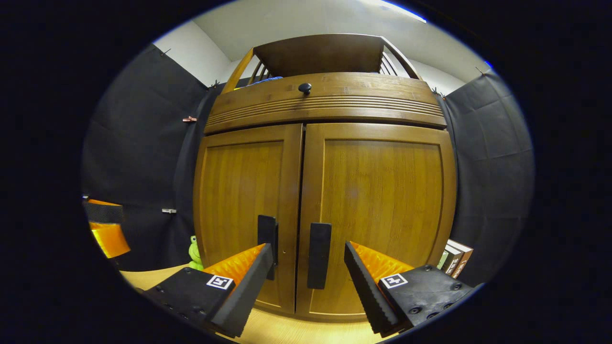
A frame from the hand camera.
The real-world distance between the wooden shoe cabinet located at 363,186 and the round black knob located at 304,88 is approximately 23.4 centimeters.
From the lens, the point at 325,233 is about 20.4 centimeters away.
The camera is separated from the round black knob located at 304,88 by 25.4 centimeters.
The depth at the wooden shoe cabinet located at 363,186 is 22.5 centimeters.
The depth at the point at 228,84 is 36.9 centimeters.
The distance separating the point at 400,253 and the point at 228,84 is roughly 66.8 centimeters.
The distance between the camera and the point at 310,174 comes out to 24.7 centimeters.
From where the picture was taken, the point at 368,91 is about 24.3 centimeters away.
